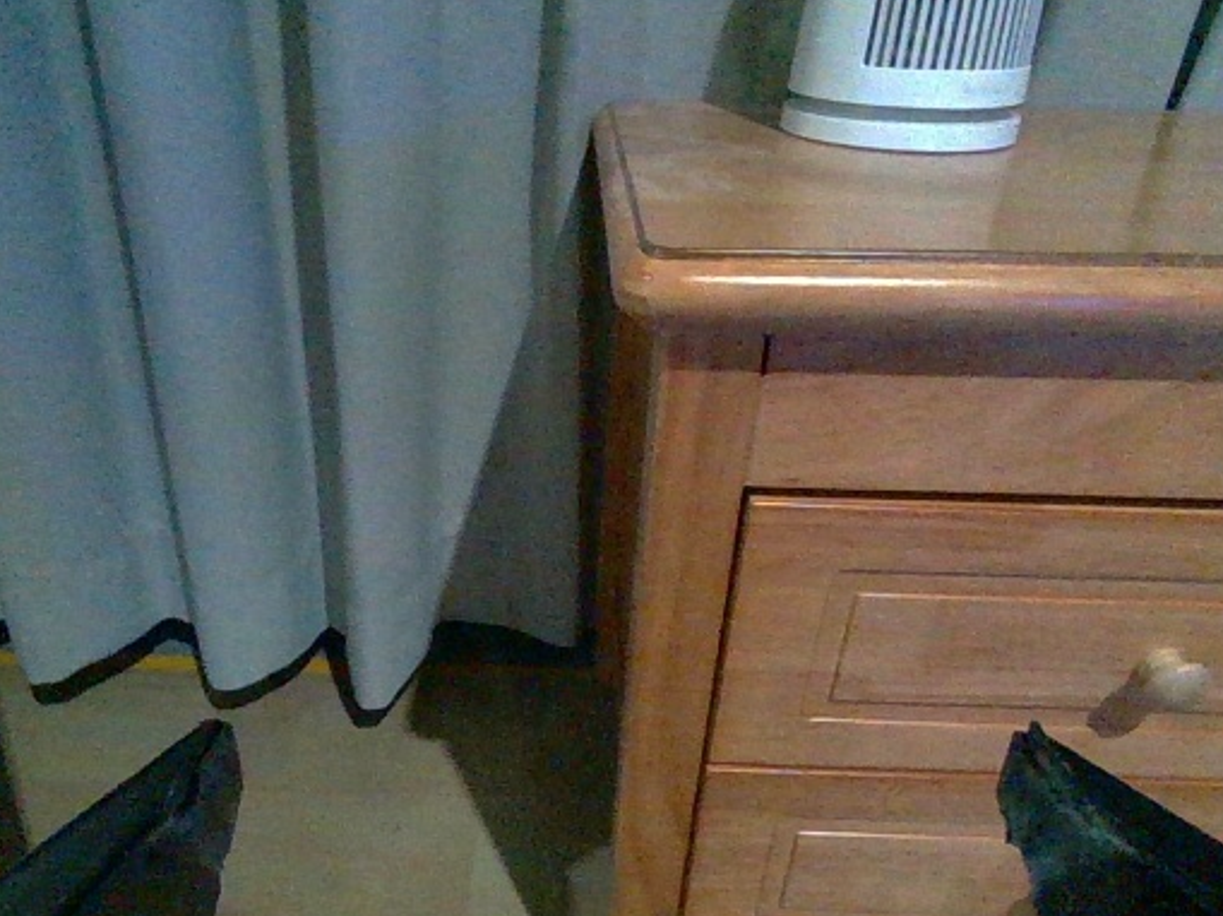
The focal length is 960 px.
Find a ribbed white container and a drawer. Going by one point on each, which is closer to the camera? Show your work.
Ribbed white container: pixel (911, 61), depth ≈ 47.8 cm
Drawer: pixel (902, 631), depth ≈ 39.5 cm
Depths: 39.5 < 47.8
Closer to the camera: drawer
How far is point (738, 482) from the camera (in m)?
0.354
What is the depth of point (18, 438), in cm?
69.9
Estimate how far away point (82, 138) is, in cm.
64.9
